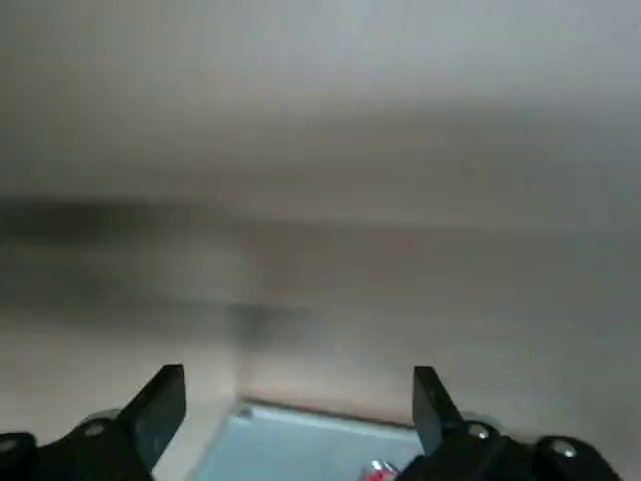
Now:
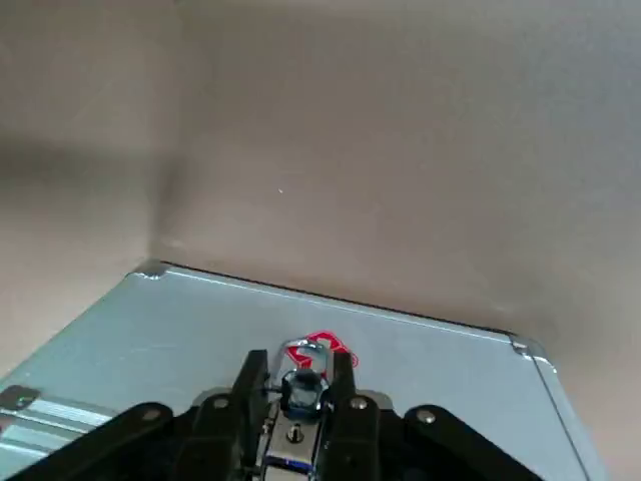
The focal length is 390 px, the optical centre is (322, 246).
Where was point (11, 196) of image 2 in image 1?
[127, 358]
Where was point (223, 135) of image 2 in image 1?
[287, 312]
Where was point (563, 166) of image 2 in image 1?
[572, 321]
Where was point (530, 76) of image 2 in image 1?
[529, 260]
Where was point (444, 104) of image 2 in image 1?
[462, 283]
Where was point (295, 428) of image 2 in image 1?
out of view
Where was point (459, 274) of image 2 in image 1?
[497, 403]
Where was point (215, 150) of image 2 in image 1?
[282, 322]
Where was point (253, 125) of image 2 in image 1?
[310, 304]
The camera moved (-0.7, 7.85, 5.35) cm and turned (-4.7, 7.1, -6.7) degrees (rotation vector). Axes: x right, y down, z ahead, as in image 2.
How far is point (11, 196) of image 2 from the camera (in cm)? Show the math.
Match in image 1: (127, 358)
Lens distortion: small
Corrected for the turn = (127, 358) rotated by (4.7, -7.1, 6.7) degrees = (56, 304)
Parallax in y = 304 − 196 = 108 px
Pixels from centre = 304 − 246 = 58 px
Depth = (focal length × move down − pixels from centre × move ahead) ÷ parallax = (390 × 7.85 − 58 × 5.35) ÷ 108 = (3061.5 − 310.3) ÷ 108 = 2751.2 ÷ 108 = 25.5 cm
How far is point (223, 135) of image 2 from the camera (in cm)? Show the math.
Match in image 1: (287, 312)
Lens distortion: small
Corrected for the turn = (287, 312) rotated by (4.7, -7.1, 6.7) degrees = (232, 273)
Parallax in y = 273 − 135 = 138 px
Pixels from centre = 273 − 246 = 27 px
Depth = (focal length × move down − pixels from centre × move ahead) ÷ parallax = (390 × 7.85 − 27 × 5.35) ÷ 138 = (3061.5 − 144.45) ÷ 138 = 2917.05 ÷ 138 = 21.1 cm
